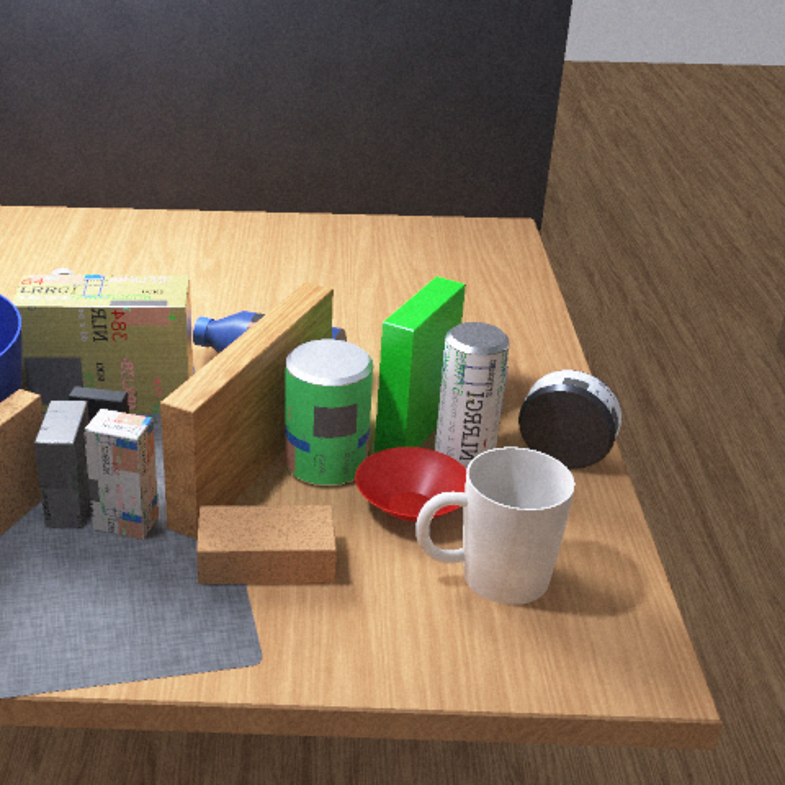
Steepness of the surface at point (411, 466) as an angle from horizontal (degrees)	43°
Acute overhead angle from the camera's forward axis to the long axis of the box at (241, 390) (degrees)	22°
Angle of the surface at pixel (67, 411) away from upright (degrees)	90°
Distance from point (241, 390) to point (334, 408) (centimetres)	8.0 cm
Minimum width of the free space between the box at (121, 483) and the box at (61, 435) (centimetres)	0.9 cm
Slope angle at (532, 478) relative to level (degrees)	88°
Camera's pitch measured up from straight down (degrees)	58°
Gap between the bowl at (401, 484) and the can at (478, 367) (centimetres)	0.6 cm
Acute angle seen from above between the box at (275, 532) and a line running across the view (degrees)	6°
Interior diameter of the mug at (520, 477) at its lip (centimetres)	7.6 cm
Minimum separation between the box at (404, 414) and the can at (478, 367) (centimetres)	2.0 cm
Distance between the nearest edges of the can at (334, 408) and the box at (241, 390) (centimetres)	0.6 cm
